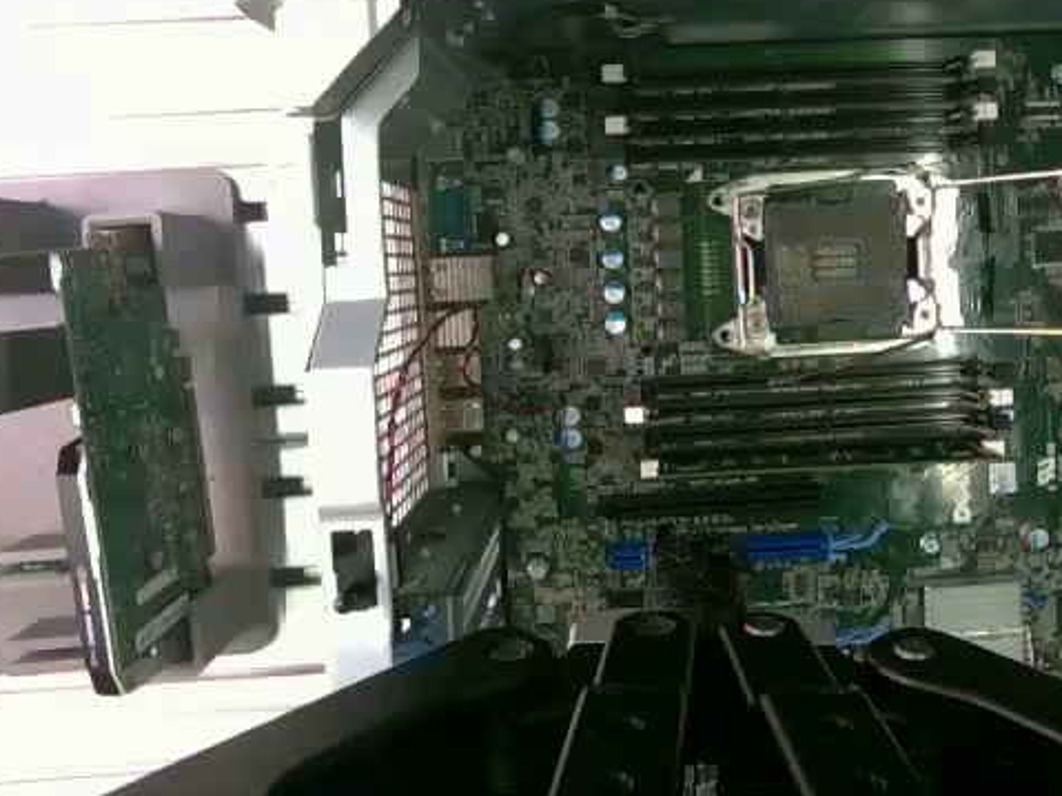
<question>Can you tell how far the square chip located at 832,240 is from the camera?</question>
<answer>The depth is 14.1 inches.</answer>
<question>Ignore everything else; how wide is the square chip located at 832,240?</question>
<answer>Something like 2.3 inches.</answer>
